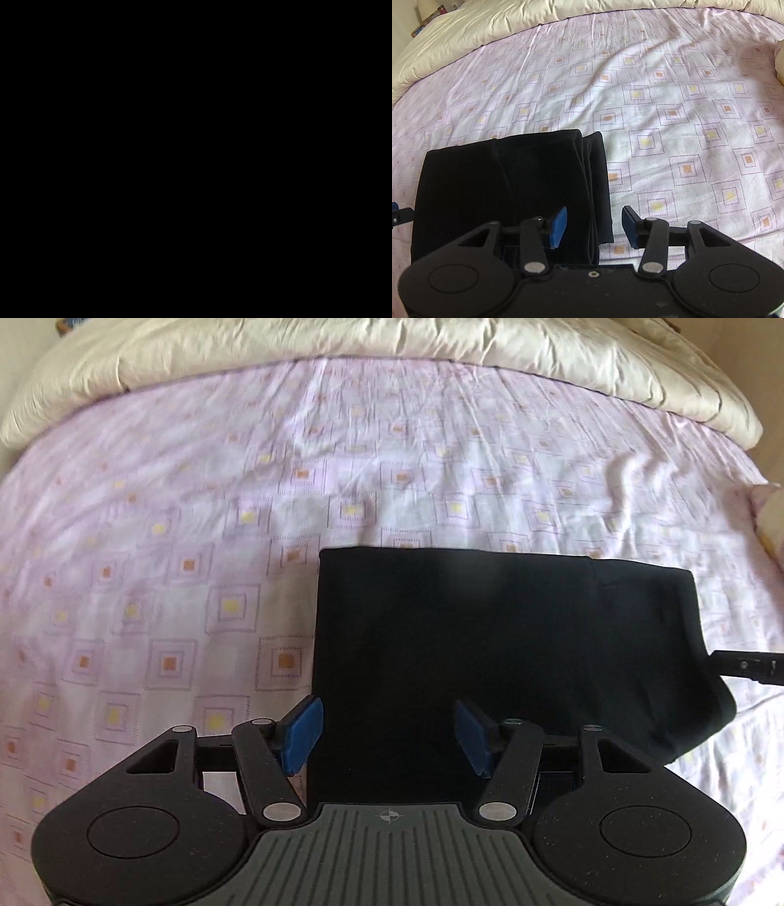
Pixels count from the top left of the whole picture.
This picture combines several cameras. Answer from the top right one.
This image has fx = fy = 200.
Question: Find the difference in distance from the camera, the duvet at (562, 3) versus pixel (742, 45). Roughly is fine.
Answer: 11 cm

Question: What is the direct line distance between the bare sheet at (670, 106) and pixel (491, 178)? Roughly is fine.
Answer: 27 cm

Question: What is the distance between the camera and the bare sheet at (670, 106)? Roughly is fine.
Answer: 26 cm

Question: Depth of pixel (738, 151) from the viewer? Roughly is fine.
Answer: 21 cm

Question: Quick one: depth of pixel (491, 178)? Roughly is fine.
Answer: 25 cm

